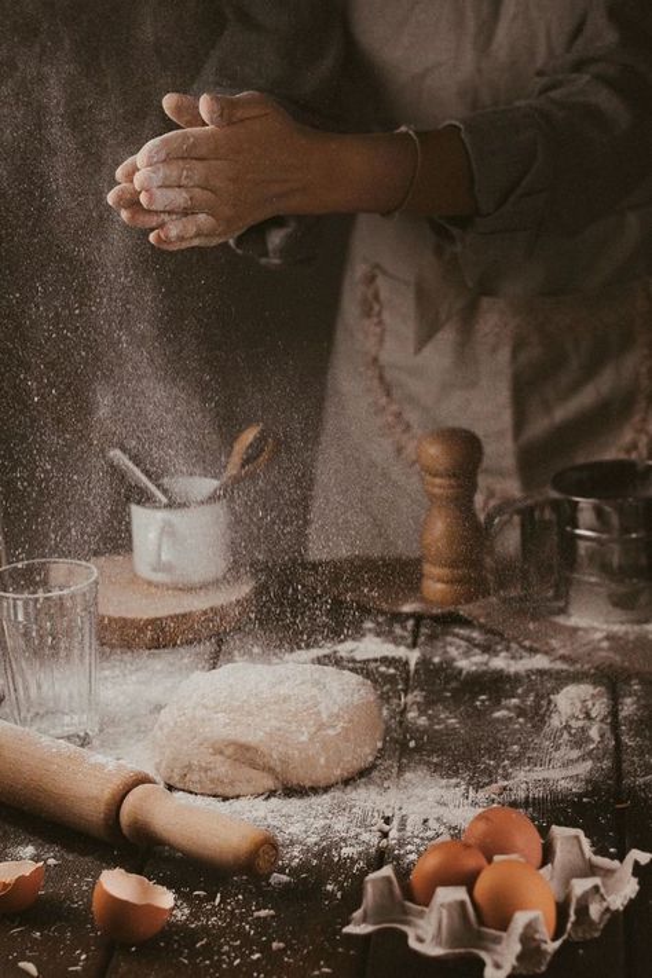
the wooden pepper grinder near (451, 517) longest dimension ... 14 centimeters
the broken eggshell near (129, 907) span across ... 4 centimeters
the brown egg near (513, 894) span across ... 4 centimeters
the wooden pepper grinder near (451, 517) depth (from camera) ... 164 centimeters
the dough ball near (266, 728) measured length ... 15 centimeters
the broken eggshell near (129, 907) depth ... 118 centimeters
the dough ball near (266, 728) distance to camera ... 137 centimeters
